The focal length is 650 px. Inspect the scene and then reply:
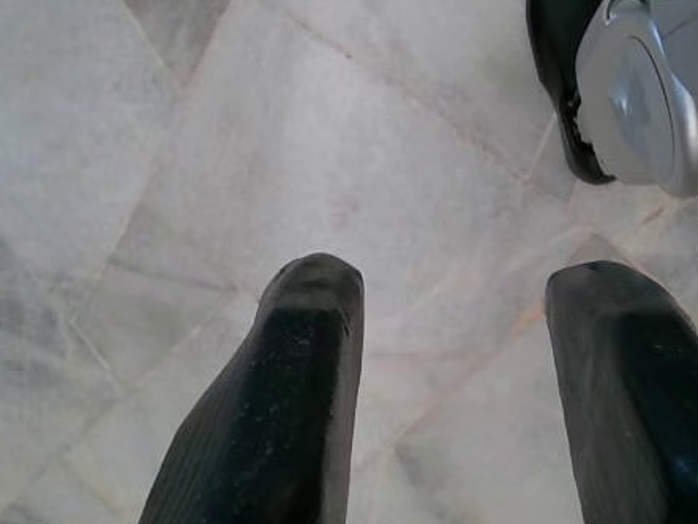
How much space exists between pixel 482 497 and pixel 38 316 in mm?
556

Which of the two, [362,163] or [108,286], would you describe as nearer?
[362,163]

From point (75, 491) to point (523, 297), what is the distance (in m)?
0.637

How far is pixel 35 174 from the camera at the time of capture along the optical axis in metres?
0.723

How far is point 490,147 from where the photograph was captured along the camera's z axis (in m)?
0.602

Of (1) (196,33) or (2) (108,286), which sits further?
(2) (108,286)

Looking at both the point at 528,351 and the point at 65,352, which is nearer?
the point at 528,351

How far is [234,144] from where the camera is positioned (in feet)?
2.163

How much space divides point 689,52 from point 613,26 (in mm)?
95

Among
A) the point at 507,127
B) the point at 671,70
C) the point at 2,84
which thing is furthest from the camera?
the point at 2,84

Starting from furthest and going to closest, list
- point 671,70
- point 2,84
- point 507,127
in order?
point 2,84
point 507,127
point 671,70

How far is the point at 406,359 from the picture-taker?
27.27 inches

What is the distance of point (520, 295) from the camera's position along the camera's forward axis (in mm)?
641

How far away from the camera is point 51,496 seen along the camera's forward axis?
889 mm

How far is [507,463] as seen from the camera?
70.5cm

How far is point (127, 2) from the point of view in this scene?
63.8 cm

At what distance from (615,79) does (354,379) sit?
0.259 metres

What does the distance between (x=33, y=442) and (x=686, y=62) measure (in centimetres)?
88.8

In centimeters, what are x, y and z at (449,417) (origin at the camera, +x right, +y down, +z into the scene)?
(11.1, 17.1, 70.4)

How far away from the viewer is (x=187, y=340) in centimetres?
74.9

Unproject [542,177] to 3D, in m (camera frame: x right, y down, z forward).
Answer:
(0.186, -0.081, 0.599)

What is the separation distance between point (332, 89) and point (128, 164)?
23.6 centimetres

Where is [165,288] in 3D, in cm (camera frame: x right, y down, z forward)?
(-20.2, 2.9, 73.3)
